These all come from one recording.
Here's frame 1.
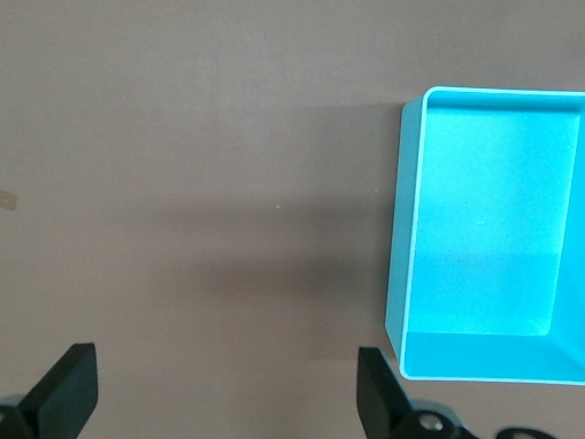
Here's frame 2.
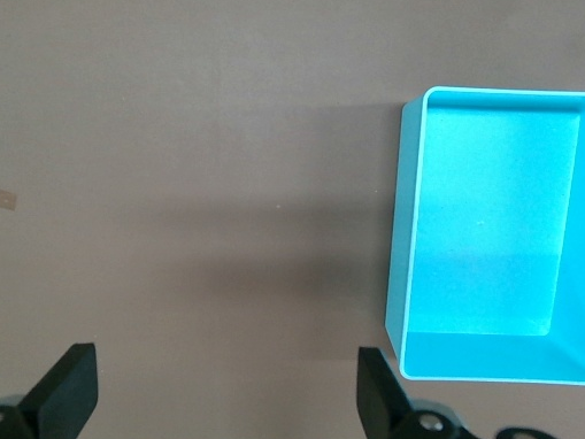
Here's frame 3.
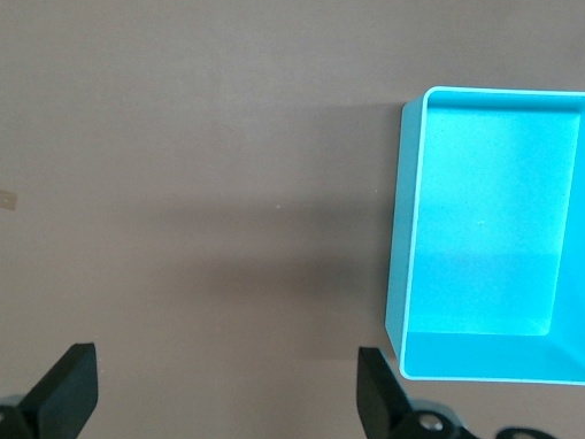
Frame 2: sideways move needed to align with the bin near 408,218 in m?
right by 0.177 m
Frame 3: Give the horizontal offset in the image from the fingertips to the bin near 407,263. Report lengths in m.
right by 0.175 m
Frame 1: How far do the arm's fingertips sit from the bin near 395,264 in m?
0.419 m
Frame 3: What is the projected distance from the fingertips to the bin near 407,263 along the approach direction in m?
0.317 m
